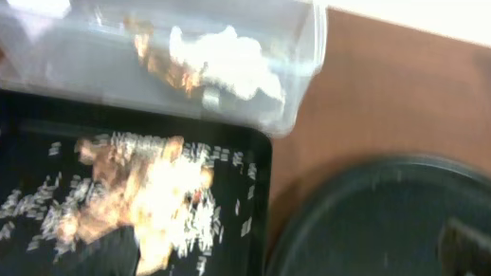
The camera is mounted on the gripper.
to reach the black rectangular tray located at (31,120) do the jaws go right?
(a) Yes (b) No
b
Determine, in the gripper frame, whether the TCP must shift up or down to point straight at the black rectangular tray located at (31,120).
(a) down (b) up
a
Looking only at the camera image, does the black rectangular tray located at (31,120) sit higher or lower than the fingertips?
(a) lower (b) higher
b
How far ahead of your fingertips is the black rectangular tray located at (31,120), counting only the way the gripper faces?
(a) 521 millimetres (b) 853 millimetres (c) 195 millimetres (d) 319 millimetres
c
